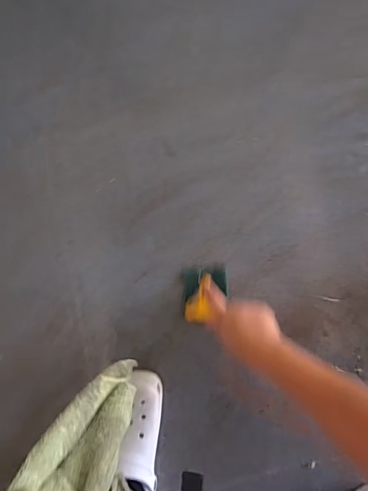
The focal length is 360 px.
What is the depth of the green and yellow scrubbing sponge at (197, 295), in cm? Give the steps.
Edge pixels: (203, 266), (203, 324)
Physical span ≈ 9.1 cm
Span in pixels = 324 - 266 = 58 px
Depth = focal length × physical span / span in pixels = 360 × 9.1 / 58 = 56.5 cm
